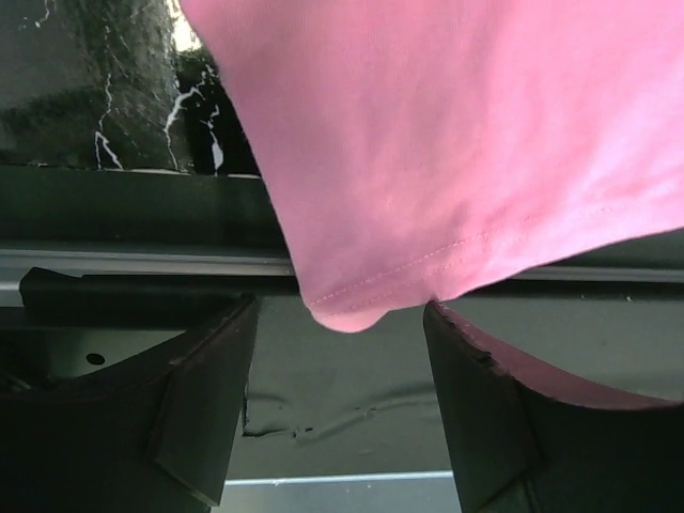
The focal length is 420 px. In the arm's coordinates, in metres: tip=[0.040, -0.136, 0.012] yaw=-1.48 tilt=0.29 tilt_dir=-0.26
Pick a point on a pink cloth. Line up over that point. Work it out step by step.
Pink cloth: at (447, 146)
Spot straight below the gripper: (338, 314)
Error right in the picture ≈ 0.032 m
Error up in the picture ≈ 0.058 m
Picture right, in the arm's axes = (cos(yaw), sin(yaw)) = (cos(-1.48), sin(-1.48)) = (0.091, -0.996)
Picture up, in the arm's axes = (-sin(yaw), cos(yaw)) = (0.996, 0.091)
Move = error right × picture right + error up × picture up = 0.032 × (0.091, -0.996) + 0.058 × (0.996, 0.091) = (0.061, -0.027) m
Goal = tip + move = (0.040, -0.136) + (0.061, -0.027) = (0.101, -0.163) m
Length of the move = √(0.061² + (-0.027)²) = 0.067 m
Lined up before the move (within 0.02 m)? 0.067 ≥ 0.02, so no
